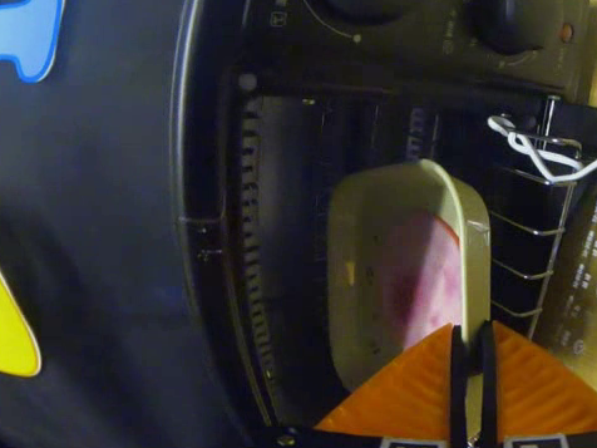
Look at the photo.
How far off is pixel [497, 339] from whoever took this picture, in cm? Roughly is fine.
I'd say 12 cm.

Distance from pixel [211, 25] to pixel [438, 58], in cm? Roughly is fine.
Estimated: 8 cm.

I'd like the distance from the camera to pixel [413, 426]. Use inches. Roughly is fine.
About 3 in.

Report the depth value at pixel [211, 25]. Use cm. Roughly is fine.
Looks like 9 cm.

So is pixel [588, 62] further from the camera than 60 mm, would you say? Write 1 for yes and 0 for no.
1

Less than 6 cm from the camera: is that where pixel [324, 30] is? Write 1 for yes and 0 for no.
0

